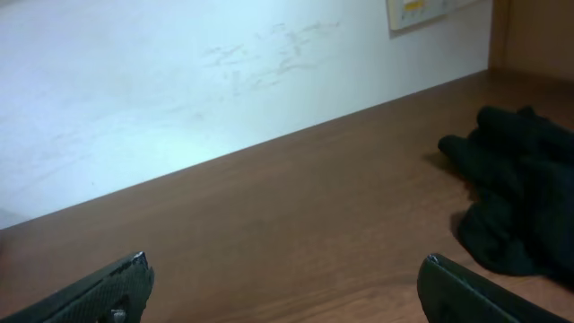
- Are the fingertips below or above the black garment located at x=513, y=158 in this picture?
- below
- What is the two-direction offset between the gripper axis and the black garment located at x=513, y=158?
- 25.8 centimeters to the right, 6.2 centimeters down
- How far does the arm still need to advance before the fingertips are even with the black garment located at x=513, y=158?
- 22.8 centimeters
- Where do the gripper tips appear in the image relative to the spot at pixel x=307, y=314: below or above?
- above
